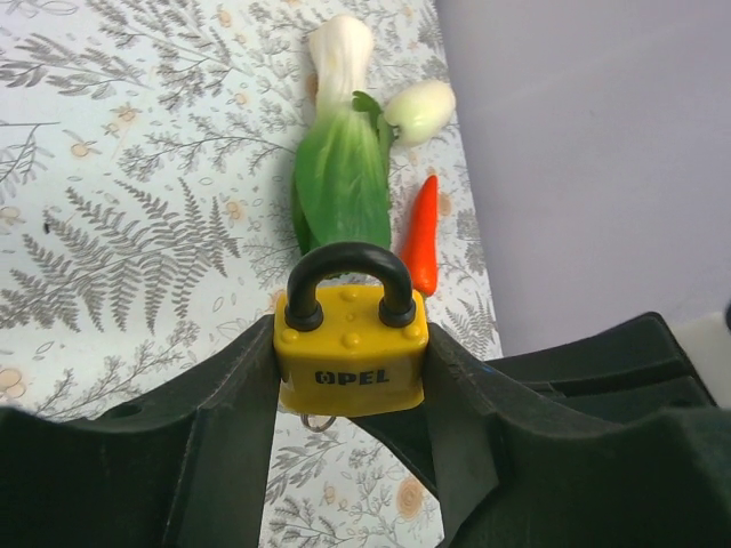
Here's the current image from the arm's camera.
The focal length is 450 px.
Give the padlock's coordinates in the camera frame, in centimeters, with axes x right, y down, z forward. [-0.2, 1.7, 12.2]
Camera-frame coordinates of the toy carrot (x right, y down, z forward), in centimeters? [6.3, -2.8, 45.0]
